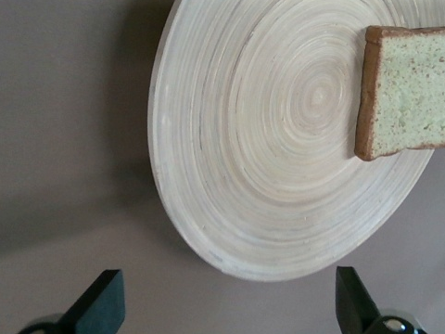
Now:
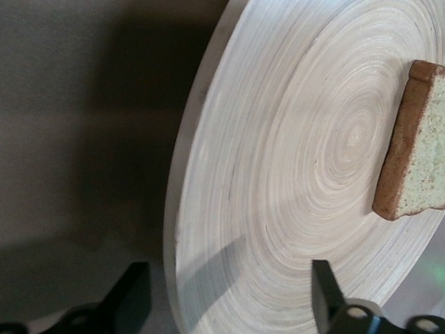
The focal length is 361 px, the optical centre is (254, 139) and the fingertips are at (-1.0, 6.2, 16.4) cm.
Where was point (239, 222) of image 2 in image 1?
[216, 165]
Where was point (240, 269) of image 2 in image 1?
[224, 197]
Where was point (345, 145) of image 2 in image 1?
[310, 104]
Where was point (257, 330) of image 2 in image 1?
[247, 241]
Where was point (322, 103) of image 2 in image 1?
[276, 75]
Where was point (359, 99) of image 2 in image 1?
[314, 67]
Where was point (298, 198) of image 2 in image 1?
[272, 147]
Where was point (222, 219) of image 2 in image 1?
[198, 162]
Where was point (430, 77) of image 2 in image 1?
[377, 40]
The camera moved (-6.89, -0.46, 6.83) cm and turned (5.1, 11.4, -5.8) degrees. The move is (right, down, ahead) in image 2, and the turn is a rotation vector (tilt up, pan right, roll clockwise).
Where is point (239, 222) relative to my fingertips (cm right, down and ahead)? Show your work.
In image 1: (216, 165)
Lens distortion: small
Without the rotation = (216, 165) rotated by (-5.1, -11.4, 5.8) degrees = (136, 192)
Shift in x = 136 - 239 = -103 px
Pixels from centre = 136 - 254 = -118 px
Depth = (focal length × move right - pixels from centre × move ahead) / shift = (361 × (-6.89) - (-118) × 6.83) / (-103) = (-2487.29 - (-805.94)) / (-103) = -1681.35 / (-103) = 16.3 cm
Right of the camera = (x - centre x) × depth / focal length = (239 - 254) × 16.3 / 361 = -0.7 cm
Down from the camera = (y - centre y) × depth / focal length = (222 - 139) × 16.3 / 361 = 3.7 cm
From the fingertips = (right, down, depth) - fingertips = (-0.7, 3.7, 16.3) - (-1.0, 6.2, 16.4) = (0.3, -2.5, -0.1) cm
Between the fingers? no
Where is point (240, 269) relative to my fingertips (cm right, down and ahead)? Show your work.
In image 1: (224, 197)
Lens distortion: small
Without the rotation = (224, 197) rotated by (-5.1, -11.4, 5.8) degrees = (140, 226)
Shift in x = 140 - 240 = -100 px
Pixels from centre = 140 - 254 = -114 px
Depth = (focal length × move right - pixels from centre × move ahead) / shift = (361 × (-6.89) - (-114) × 6.83) / (-100) = (-2487.29 - (-778.62)) / (-100) = -1708.67 / (-100) = 17.1 cm
Right of the camera = (x - centre x) × depth / focal length = (240 - 254) × 17.1 / 361 = -0.7 cm
Down from the camera = (y - centre y) × depth / focal length = (269 - 139) × 17.1 / 361 = 6.2 cm
From the fingertips = (right, down, depth) - fingertips = (-0.7, 6.2, 17.1) - (-1.0, 6.2, 16.4) = (0.3, 0.0, 0.7) cm
Between the fingers? maybe
